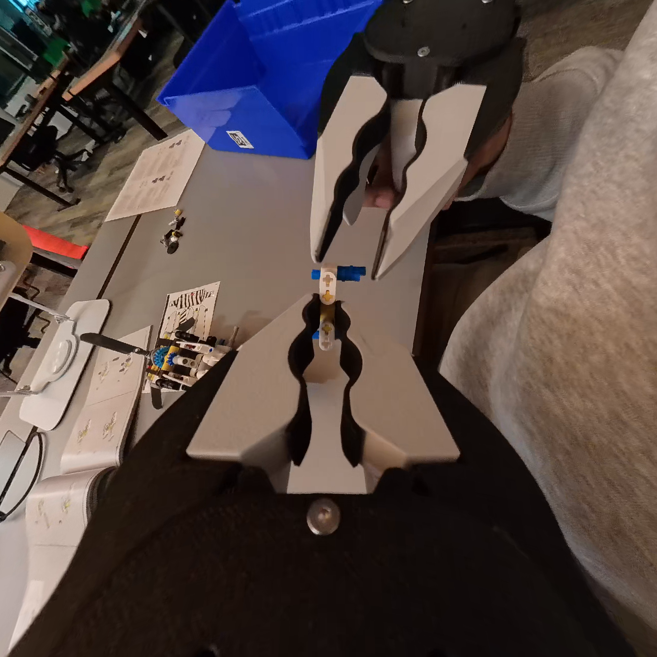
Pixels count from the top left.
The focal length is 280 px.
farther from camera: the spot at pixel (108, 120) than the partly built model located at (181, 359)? Yes.
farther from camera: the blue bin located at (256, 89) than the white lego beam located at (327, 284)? Yes.
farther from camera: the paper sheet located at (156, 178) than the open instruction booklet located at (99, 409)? Yes.
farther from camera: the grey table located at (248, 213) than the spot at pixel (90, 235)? No.
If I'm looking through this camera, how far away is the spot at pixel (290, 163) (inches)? About 15.5 inches.
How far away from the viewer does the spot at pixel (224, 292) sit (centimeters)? About 36.0 centimeters.
